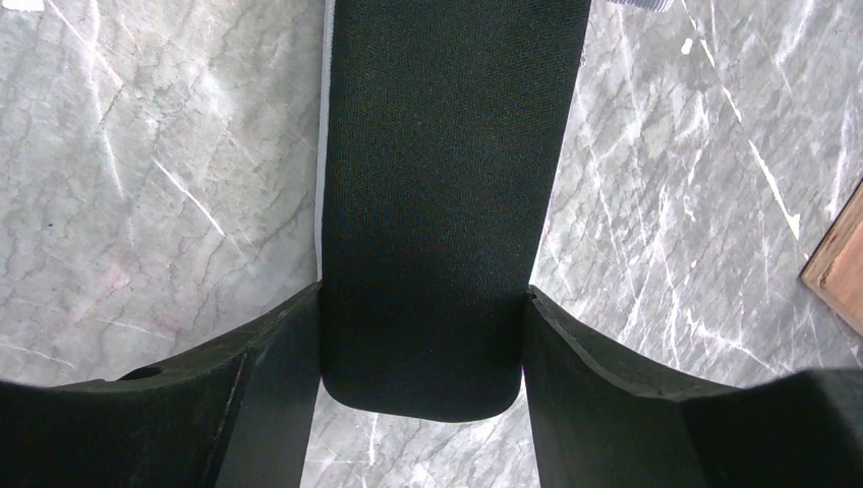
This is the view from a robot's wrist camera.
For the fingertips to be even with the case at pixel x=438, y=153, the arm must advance 1.2 cm.
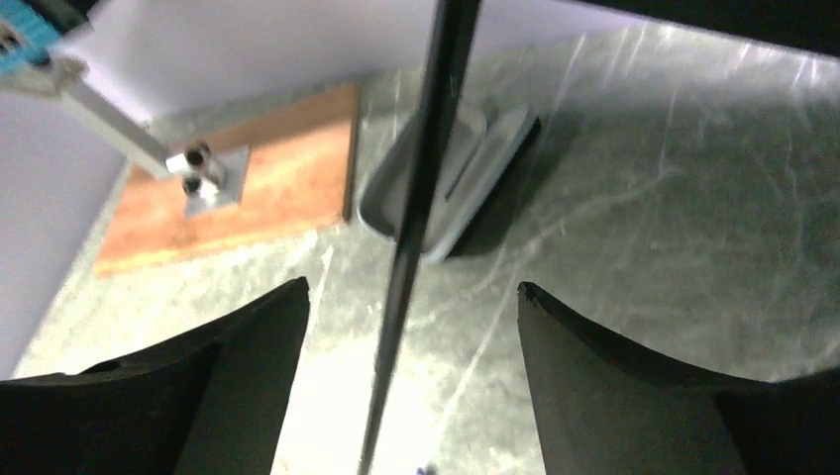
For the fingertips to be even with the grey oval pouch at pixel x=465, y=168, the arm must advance 27.0 cm.
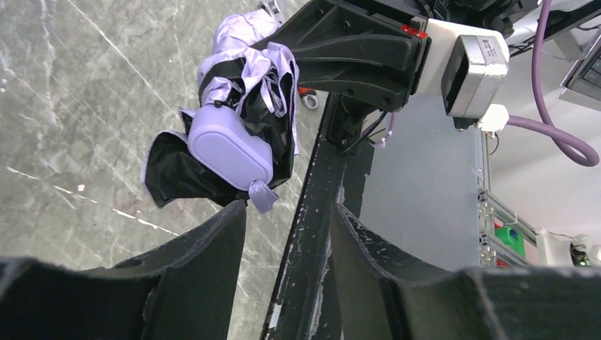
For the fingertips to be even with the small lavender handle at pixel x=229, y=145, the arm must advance 3.0 cm.
